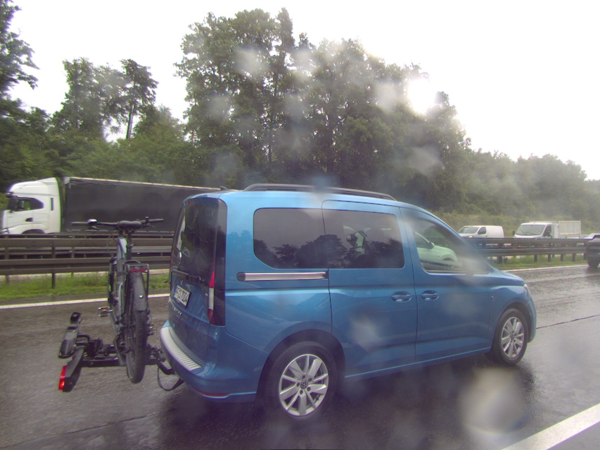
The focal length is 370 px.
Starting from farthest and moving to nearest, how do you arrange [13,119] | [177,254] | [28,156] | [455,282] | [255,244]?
[28,156] > [13,119] > [455,282] > [255,244] > [177,254]

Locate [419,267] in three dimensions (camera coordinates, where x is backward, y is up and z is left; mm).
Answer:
(-3507, -386, -1142)

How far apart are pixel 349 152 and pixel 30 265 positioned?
54031 mm

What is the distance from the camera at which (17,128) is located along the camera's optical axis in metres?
32.7

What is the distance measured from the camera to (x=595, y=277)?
16.1 m

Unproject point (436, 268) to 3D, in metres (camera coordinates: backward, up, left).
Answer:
(-3.66, -0.41, -1.36)

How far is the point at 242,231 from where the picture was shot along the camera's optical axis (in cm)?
277

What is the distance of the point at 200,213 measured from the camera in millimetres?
2571

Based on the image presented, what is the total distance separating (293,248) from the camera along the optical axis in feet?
9.32

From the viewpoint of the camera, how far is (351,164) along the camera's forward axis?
59.7 metres

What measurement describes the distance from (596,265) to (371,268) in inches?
715

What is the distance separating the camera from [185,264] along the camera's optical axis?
95.0 inches

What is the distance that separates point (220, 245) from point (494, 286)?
3.06 metres

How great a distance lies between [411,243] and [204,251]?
183 centimetres

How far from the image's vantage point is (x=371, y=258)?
317 cm

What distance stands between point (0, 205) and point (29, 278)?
2647 cm

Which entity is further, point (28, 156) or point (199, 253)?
point (28, 156)

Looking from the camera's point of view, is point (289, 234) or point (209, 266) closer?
point (209, 266)

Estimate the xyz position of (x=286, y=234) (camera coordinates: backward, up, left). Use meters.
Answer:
(-3.00, -0.07, 0.11)

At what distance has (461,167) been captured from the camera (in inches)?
2972

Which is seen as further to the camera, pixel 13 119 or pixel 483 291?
pixel 13 119

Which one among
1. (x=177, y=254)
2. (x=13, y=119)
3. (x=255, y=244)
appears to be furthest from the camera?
(x=13, y=119)

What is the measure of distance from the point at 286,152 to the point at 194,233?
44.1m
